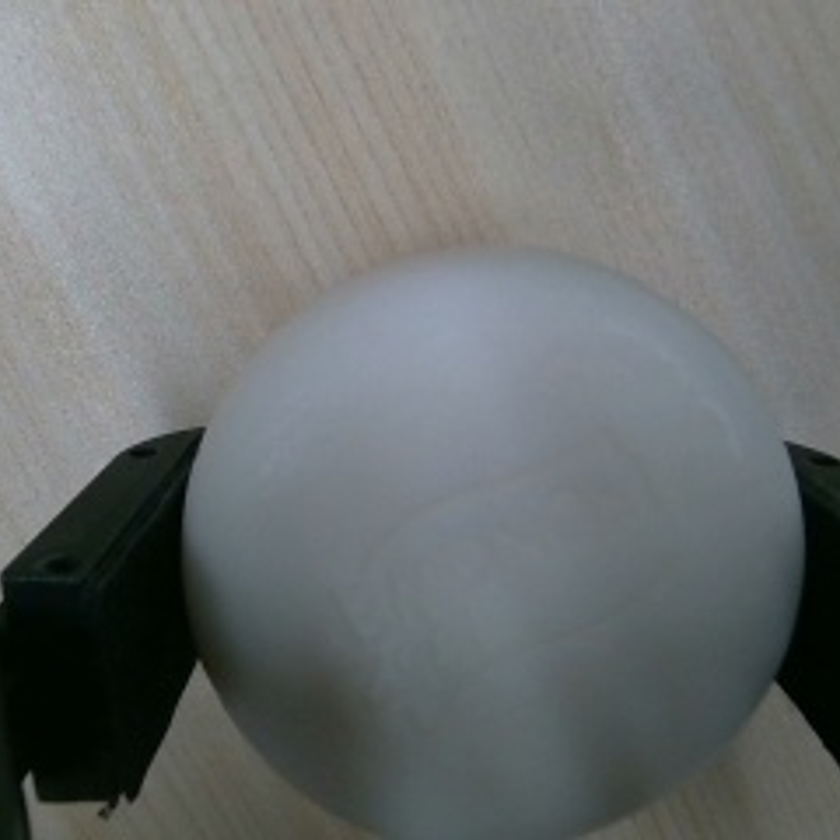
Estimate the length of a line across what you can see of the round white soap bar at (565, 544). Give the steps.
Physical size ~ 5.9 cm
Endpoints: (187, 544), (799, 544)
Size in the image = 799 - 187 = 612 px
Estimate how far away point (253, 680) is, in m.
0.071
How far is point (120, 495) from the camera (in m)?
0.076
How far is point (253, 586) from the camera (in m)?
0.069
